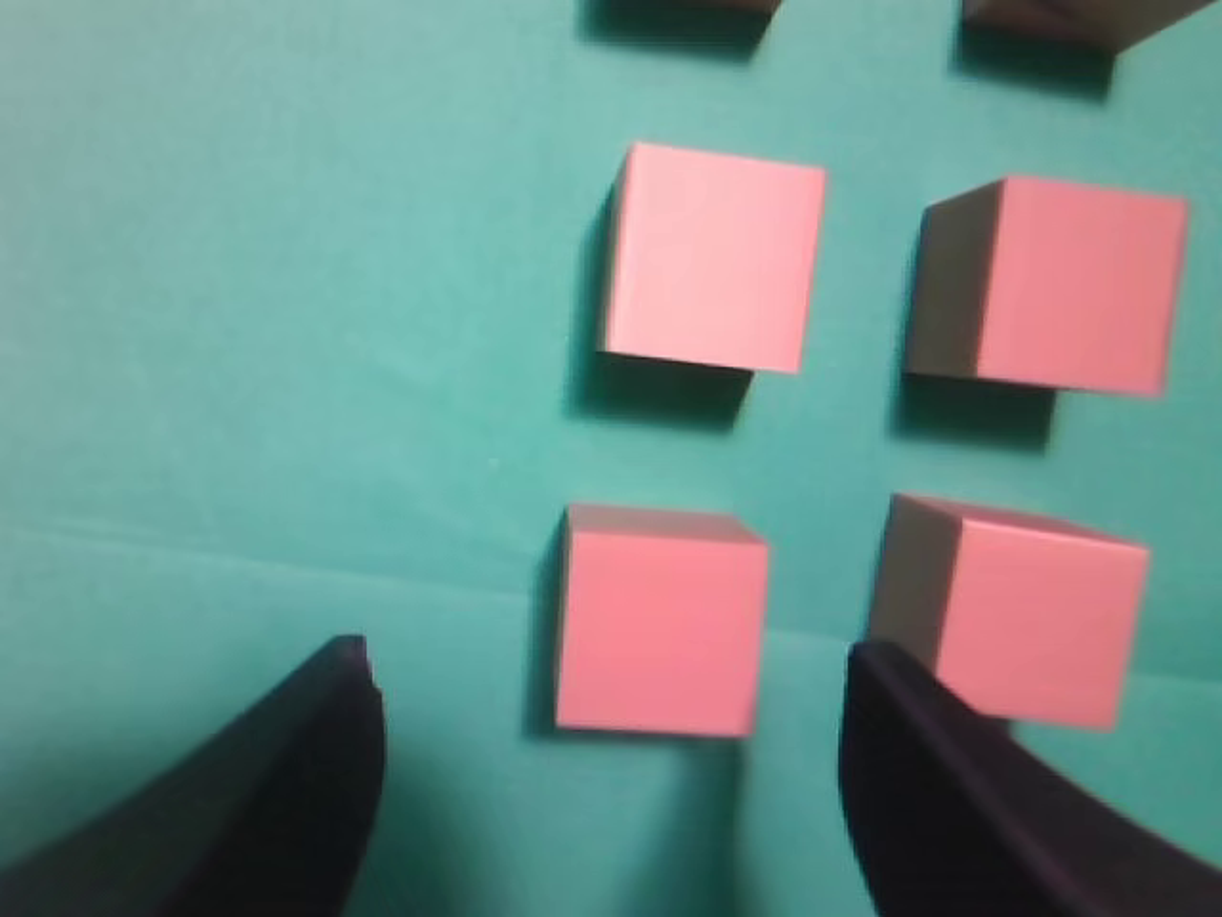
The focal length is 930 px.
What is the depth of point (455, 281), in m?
0.164
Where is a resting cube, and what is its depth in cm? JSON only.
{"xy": [669, 587], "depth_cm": 14.1}
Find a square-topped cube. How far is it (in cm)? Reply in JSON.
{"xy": [1114, 27], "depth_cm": 15.9}
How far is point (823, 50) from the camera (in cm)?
16.5
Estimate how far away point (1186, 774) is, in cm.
18.2
